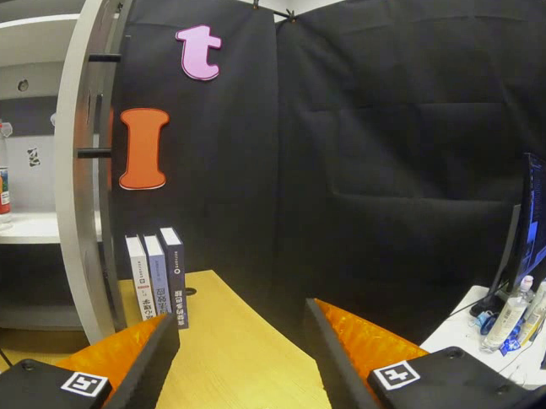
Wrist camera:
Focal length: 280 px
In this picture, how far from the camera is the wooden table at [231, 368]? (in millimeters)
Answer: I'd say 553 millimeters.
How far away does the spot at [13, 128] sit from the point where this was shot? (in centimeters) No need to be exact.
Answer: About 46 centimeters from the camera.
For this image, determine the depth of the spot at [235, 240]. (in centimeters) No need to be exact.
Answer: Estimated at 123 centimeters.
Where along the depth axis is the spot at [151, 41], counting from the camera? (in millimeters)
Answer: The spot at [151, 41] sits about 816 millimeters away.
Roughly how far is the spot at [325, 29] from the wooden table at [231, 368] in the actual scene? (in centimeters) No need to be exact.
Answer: 149 centimeters
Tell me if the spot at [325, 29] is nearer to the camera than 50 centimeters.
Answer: no
